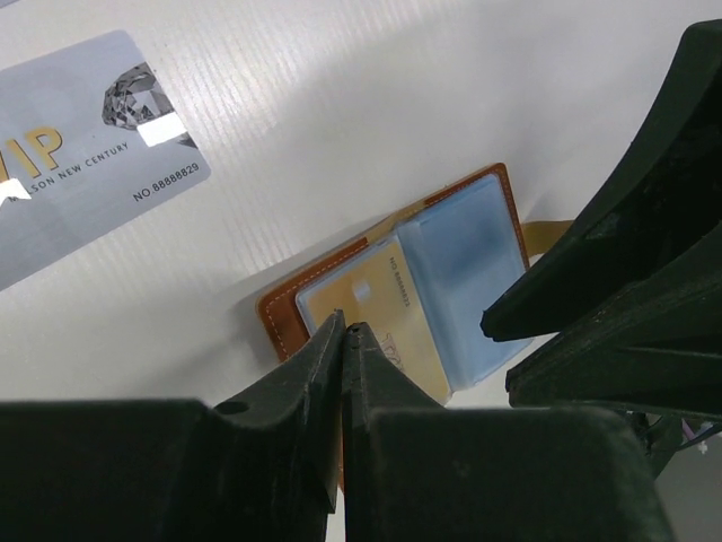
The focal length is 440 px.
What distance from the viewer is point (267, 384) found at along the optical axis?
0.091 metres

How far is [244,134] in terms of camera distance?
169mm

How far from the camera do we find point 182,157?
0.157 meters

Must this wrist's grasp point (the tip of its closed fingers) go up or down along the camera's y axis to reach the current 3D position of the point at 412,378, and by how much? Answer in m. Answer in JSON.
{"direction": "down", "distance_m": 0.029}

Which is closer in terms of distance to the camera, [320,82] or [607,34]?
[320,82]

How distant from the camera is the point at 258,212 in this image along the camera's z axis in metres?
0.175

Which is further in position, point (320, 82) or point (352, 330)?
point (320, 82)

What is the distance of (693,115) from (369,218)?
12.2 centimetres

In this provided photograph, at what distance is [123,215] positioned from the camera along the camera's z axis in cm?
14.9

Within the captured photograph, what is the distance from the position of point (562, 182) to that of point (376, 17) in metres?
0.156

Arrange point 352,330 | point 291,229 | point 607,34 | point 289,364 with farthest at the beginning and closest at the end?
point 607,34 > point 291,229 > point 352,330 > point 289,364

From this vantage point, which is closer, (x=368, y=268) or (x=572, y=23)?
(x=368, y=268)

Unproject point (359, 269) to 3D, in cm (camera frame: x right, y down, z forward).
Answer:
(-0.2, -0.3, 18.9)

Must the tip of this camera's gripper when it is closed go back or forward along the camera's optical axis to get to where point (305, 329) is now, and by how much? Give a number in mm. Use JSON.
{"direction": "forward", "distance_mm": 28}

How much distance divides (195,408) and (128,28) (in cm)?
15.8

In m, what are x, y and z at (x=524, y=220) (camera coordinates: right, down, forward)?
(0.095, -0.033, 0.262)

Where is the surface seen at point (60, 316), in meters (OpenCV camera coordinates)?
(-0.099, 0.013, 0.143)

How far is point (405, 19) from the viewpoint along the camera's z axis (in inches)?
7.96

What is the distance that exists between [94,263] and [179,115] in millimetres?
59

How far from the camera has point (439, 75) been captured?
0.216 m

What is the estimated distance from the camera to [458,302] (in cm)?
22.2

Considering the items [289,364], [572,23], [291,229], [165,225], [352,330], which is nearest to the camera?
[289,364]

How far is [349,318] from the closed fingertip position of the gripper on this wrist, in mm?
37

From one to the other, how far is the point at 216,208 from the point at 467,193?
0.120 metres

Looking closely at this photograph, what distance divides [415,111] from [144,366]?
161 mm

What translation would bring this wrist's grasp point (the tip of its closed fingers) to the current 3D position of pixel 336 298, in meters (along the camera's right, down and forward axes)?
(-0.005, -0.010, 0.033)

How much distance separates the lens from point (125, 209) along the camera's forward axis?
0.491ft
